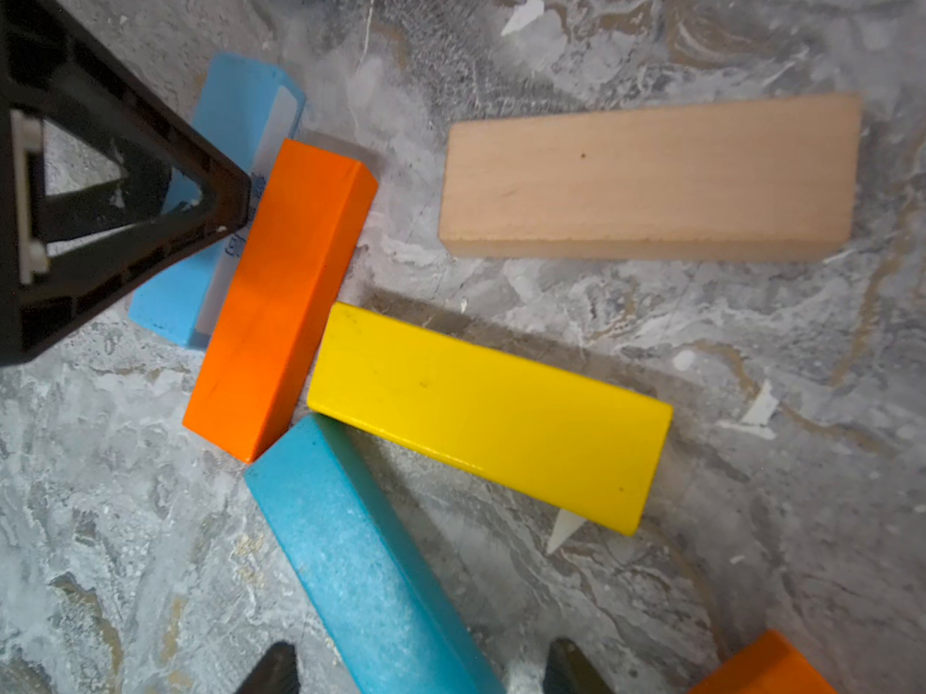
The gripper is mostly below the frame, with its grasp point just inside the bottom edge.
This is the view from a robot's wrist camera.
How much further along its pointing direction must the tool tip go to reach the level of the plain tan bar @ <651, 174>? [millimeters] 60mm
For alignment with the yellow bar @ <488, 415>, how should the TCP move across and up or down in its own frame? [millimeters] right 15mm, then up 30mm
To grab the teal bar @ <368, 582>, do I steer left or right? left
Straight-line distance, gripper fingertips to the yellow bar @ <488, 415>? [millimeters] 55mm
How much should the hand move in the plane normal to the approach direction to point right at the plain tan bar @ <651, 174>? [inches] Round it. right 2in, then up 3in
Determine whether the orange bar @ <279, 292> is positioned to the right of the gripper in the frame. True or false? false
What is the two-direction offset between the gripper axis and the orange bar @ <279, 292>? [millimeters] left 45mm, then up 50mm
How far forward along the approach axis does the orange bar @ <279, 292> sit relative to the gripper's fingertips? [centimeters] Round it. 8cm
